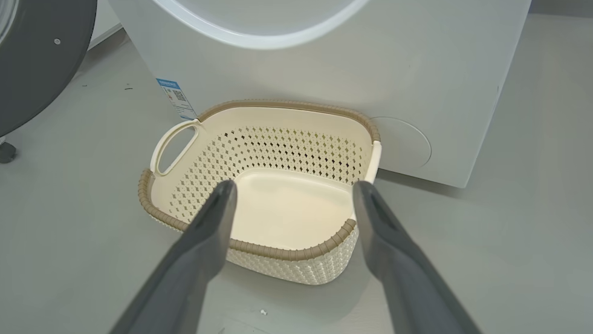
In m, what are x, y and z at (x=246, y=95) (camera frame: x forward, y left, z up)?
(0.412, 0.070, 0.100)

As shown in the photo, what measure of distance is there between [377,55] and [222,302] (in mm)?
311

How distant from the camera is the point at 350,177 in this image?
1.313 ft

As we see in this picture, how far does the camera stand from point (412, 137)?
1.116ft

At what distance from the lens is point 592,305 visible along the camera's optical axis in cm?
28.0

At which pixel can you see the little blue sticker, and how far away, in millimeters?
(175,97), 504 millimeters

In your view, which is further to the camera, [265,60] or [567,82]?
[567,82]

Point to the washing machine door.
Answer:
(48, 66)

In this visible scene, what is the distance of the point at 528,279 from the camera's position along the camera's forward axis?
305 millimetres

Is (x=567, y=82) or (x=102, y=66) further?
(x=102, y=66)

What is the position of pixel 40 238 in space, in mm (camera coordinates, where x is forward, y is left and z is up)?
(454, 414, -116)

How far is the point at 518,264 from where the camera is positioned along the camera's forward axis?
0.317m

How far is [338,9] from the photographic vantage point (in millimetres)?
276

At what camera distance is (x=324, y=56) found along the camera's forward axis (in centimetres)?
31.0

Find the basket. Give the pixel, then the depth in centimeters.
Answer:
(289,253), 25.0 centimeters

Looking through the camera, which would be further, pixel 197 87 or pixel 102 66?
pixel 102 66

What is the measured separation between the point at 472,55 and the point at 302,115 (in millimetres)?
188

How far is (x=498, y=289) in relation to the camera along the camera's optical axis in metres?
0.305

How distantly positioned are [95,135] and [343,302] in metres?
0.616
